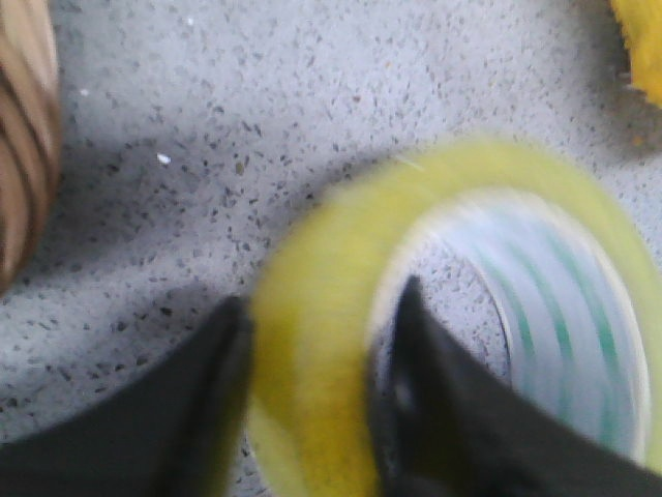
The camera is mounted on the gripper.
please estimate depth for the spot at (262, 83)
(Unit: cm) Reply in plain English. Along the camera's viewing axis, the spot at (262, 83) is 15.2 centimeters out.
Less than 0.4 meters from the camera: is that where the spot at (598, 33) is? Yes
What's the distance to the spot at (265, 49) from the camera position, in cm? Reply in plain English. The distance between the lens and the spot at (265, 49) is 15.4 centimeters.
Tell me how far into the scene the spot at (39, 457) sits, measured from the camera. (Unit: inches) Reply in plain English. The depth of the spot at (39, 457) is 2.3 inches.
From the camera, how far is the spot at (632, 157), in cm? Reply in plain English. The distance between the lens and the spot at (632, 157) is 20.9 centimeters.
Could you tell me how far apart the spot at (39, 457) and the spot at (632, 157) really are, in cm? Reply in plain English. The spot at (39, 457) and the spot at (632, 157) sit about 22.3 centimeters from each other.
